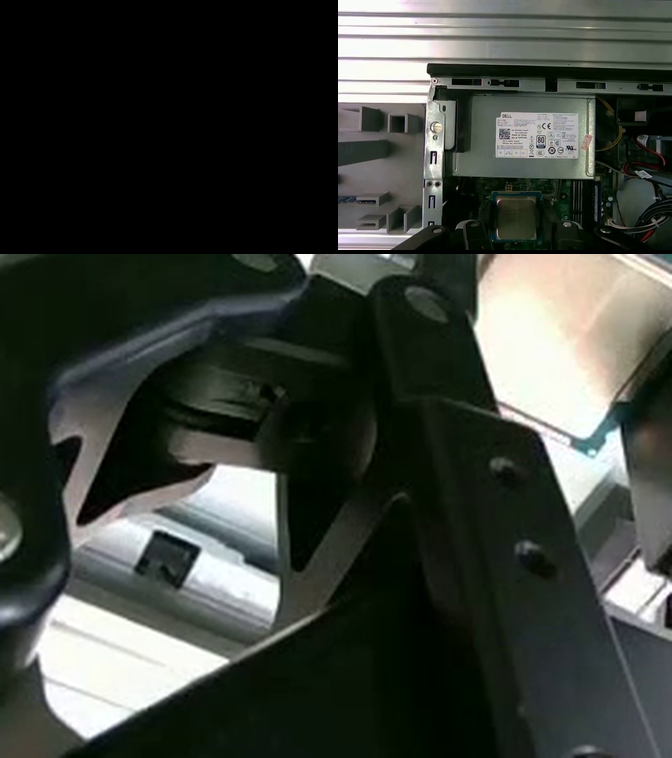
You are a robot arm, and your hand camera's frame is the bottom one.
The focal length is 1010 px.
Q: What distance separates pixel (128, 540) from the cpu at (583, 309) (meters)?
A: Best guess: 0.122 meters.
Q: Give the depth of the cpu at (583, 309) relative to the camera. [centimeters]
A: It's roughly 14.2 centimeters from the lens.
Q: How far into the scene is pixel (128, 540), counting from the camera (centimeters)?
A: 22.8 centimeters or so.
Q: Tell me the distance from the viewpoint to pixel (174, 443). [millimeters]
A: Depth: 108 millimeters.
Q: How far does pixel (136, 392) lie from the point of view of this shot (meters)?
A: That's 0.106 meters.
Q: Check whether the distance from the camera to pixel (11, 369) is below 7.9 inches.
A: yep
